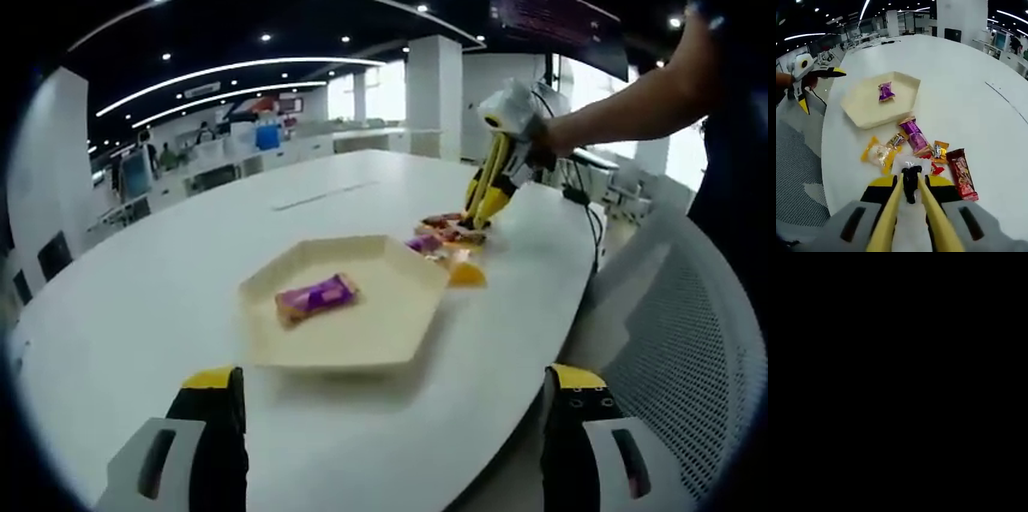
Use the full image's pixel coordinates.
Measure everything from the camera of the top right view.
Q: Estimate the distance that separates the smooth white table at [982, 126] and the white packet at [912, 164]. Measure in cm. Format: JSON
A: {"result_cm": 18}
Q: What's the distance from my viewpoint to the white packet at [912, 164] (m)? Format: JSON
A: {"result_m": 0.14}
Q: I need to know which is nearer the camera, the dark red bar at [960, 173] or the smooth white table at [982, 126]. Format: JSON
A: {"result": "dark red bar"}
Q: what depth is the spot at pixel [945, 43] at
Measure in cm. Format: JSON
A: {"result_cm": 74}
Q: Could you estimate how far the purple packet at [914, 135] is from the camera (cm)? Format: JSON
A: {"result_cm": 20}
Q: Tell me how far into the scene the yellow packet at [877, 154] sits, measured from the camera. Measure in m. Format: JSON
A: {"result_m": 0.18}
